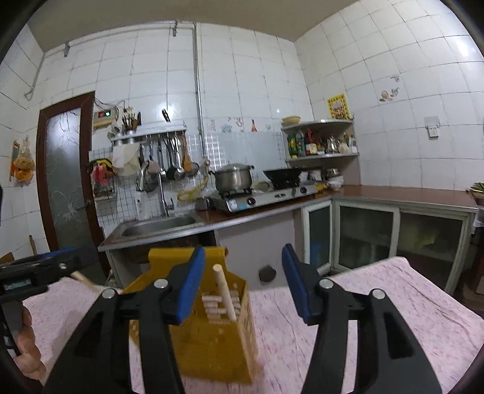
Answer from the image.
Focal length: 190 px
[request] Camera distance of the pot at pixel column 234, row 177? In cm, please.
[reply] ~115.7cm.
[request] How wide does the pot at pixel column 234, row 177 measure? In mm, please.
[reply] ~232mm.
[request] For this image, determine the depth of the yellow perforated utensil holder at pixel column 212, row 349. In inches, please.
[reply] ~5.3in.
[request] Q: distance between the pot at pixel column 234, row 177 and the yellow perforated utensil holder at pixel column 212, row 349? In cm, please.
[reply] ~106.1cm.
